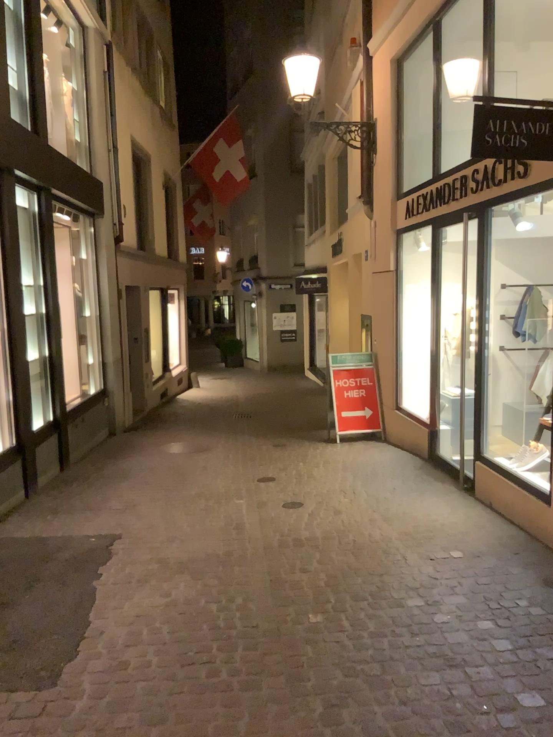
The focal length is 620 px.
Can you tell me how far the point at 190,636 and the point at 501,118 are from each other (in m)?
3.28

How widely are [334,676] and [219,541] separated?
1838mm

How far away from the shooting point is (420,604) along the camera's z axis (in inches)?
132

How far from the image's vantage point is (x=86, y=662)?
288 centimetres

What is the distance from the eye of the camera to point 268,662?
2.86 meters

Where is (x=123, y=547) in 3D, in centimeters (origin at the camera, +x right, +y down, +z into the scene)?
(-107, 132, 434)

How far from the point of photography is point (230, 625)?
3.21 m

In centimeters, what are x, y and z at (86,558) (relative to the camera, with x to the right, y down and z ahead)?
(-128, 134, 416)

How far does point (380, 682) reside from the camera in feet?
8.75

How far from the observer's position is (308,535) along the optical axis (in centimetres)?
453

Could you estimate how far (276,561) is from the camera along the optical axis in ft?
13.3

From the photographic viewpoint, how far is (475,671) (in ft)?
8.93

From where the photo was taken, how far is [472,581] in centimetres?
362

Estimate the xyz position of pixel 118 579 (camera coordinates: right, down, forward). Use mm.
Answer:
(-974, 1353, 3812)
